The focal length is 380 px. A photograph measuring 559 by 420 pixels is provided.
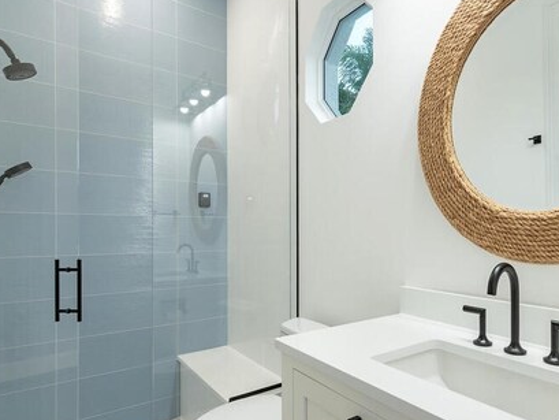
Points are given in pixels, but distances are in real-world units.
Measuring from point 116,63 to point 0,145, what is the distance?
3.16 ft

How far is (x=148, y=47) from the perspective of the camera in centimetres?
263

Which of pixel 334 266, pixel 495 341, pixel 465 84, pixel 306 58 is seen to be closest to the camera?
pixel 495 341

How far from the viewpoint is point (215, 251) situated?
237 cm

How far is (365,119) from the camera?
5.52ft

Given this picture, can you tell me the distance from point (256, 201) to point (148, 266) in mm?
839

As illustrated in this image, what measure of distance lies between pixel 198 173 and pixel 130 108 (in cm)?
65

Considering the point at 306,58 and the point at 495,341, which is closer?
the point at 495,341

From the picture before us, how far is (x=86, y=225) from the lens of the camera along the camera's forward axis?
8.06 ft

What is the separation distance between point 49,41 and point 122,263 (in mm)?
1237

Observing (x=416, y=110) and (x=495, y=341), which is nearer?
(x=495, y=341)

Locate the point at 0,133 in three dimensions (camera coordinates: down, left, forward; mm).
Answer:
(-326, 1203, 1892)

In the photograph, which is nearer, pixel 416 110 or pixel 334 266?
pixel 416 110

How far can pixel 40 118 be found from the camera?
2.03 meters

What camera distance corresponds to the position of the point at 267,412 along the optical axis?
1573 mm

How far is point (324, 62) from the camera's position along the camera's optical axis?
2153 mm

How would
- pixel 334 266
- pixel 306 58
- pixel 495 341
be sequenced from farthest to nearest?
pixel 306 58
pixel 334 266
pixel 495 341

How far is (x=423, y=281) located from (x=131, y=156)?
200 centimetres

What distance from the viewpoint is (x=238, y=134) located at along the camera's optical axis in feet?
8.04

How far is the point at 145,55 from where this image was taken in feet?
8.63

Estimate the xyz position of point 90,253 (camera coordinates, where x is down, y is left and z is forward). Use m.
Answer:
(0.28, 1.11, 2.45)

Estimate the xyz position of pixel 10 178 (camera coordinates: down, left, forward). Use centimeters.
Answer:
(-13, 120, 194)

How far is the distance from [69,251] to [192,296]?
0.66 m
